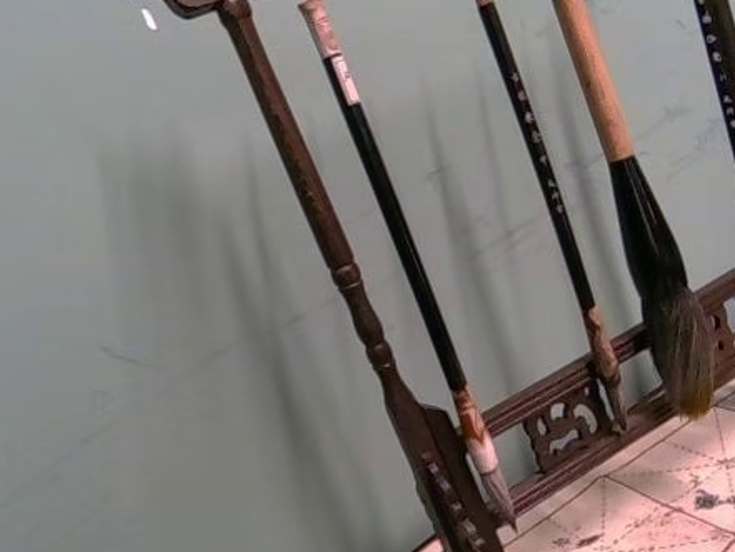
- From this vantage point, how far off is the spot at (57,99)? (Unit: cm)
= 33
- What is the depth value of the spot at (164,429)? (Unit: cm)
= 36
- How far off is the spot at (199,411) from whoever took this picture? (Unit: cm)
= 36
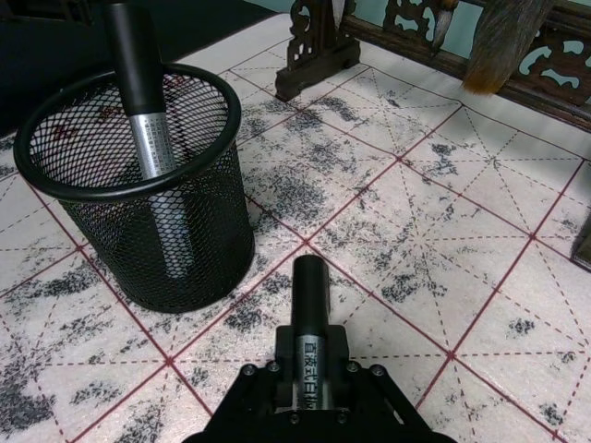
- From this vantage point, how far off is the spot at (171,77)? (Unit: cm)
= 18
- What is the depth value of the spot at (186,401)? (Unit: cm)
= 17
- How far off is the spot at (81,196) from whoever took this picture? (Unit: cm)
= 12
